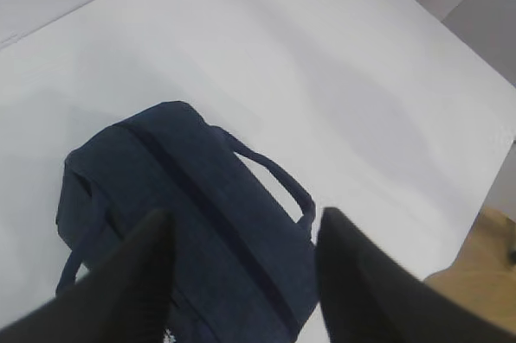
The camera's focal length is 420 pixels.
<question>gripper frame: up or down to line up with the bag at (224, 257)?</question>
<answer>Down.</answer>
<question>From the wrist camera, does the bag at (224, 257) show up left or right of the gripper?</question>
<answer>Left!</answer>
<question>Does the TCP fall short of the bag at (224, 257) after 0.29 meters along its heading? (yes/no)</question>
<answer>No.</answer>
